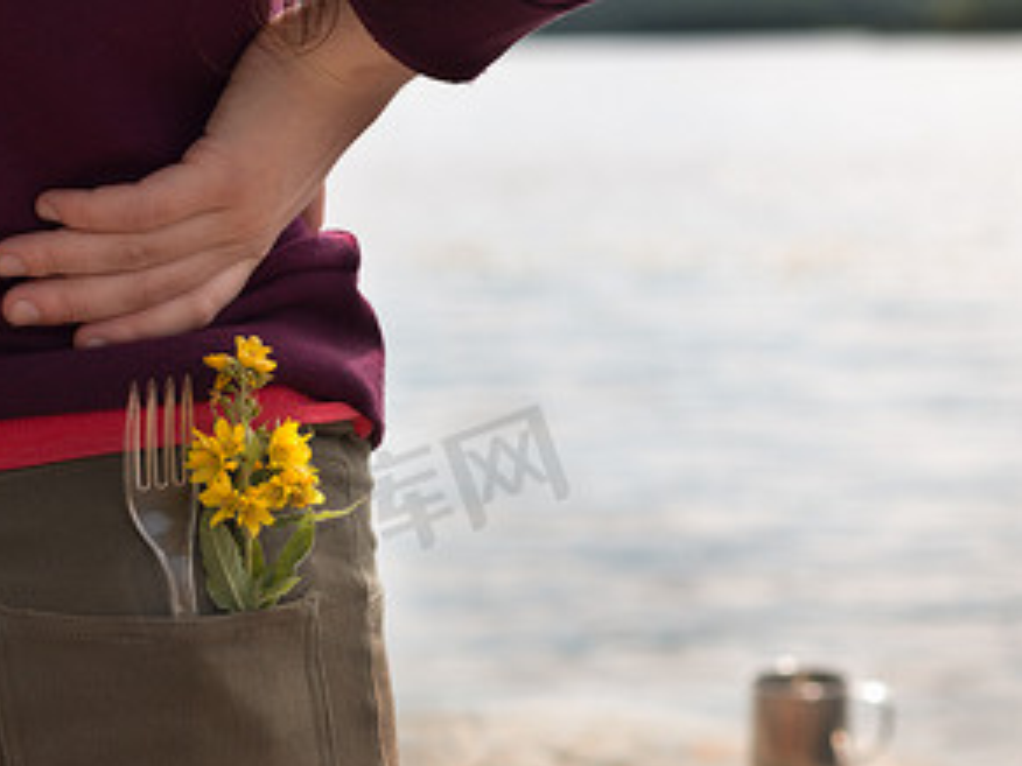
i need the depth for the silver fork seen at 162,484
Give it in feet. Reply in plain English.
Around 4.5 ft.
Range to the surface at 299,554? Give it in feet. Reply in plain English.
The surface at 299,554 sits about 4.5 ft away.
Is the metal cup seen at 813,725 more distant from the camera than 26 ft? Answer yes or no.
No
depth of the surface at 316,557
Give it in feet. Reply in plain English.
4.6 ft from the camera.
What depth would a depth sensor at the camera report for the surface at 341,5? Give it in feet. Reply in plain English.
Around 4.6 ft.
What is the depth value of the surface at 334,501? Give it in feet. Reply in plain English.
Roughly 4.7 ft.
